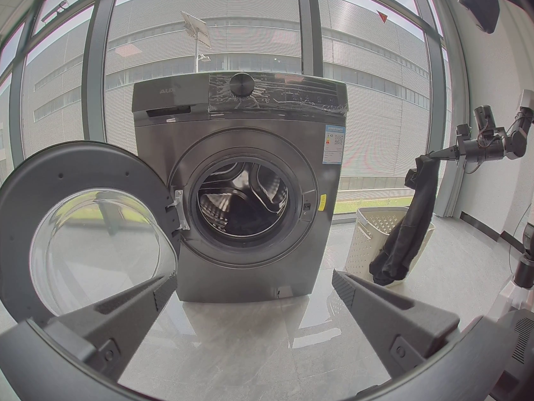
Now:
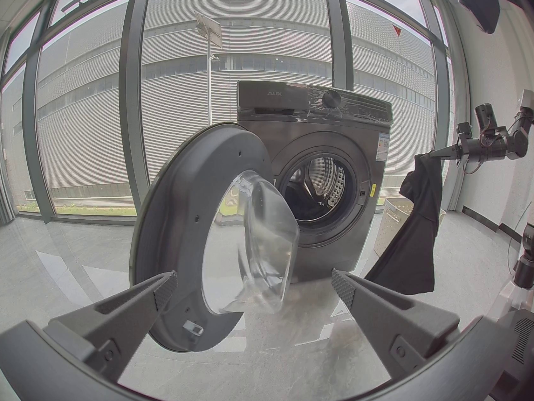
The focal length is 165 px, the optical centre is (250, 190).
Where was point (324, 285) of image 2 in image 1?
[270, 308]
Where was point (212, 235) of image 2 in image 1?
[35, 253]
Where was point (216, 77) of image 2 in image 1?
hidden
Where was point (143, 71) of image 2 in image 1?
[106, 77]
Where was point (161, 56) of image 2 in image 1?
[122, 61]
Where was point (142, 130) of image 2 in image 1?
[106, 136]
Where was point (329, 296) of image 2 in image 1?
[273, 322]
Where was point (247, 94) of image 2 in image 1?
[139, 95]
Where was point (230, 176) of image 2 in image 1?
[49, 200]
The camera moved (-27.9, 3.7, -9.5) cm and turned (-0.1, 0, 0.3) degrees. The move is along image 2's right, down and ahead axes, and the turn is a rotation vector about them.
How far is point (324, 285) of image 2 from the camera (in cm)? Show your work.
Match in image 1: (270, 308)
Lens distortion: too large to triangulate
Estimated depth ~ 70.7 cm
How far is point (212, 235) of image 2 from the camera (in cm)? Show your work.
Match in image 1: (35, 253)
Lens distortion: too large to triangulate
Estimated depth ~ 21.7 cm
